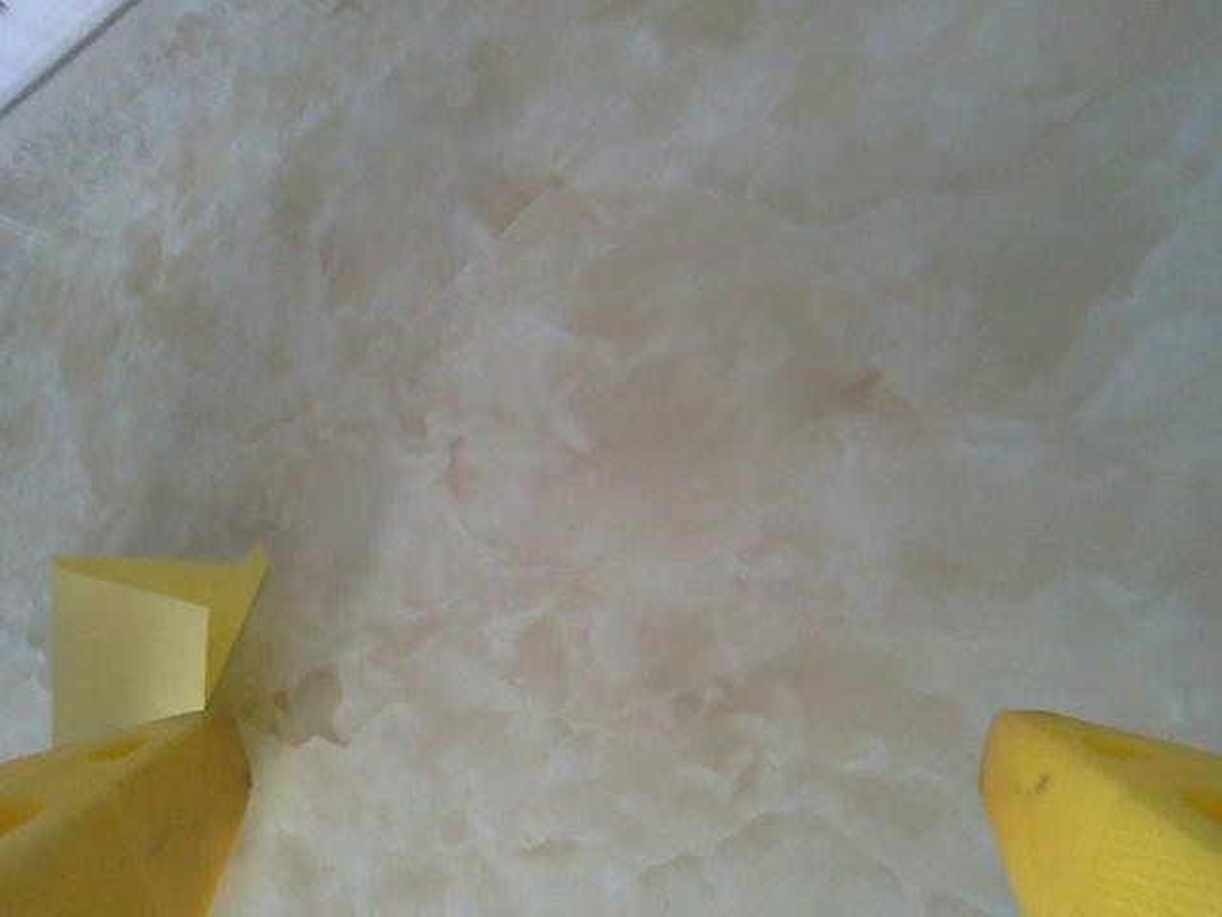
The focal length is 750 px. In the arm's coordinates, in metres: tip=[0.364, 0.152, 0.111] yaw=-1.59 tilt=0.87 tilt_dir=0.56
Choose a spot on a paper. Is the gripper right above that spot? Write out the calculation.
Paper: pixel (146, 631)
Where the gripper would land: (848, 705)
Gap right in the image ≈ -0.229 m
Gap up in the image ≈ 0.021 m
Image right, in the arm's axes = (cos(yaw), sin(yaw)) = (cos(-1.59), sin(-1.59)) = (-0.019, -1.000)
Image up, in the arm's axes = (-sin(yaw), cos(yaw)) = (1.000, -0.019)
Move = gap right × image right + gap up × image up = -0.229 × (-0.019, -1.000) + 0.021 × (1.000, -0.019) = (0.025, 0.229) m
Target = tip + move = (0.364, 0.152) + (0.025, 0.229) = (0.389, 0.381) m
Length of the move = √(0.025² + 0.229²) = 0.230 m
Lined up (within 0.02 m)? 0.230 ≥ 0.02, so no
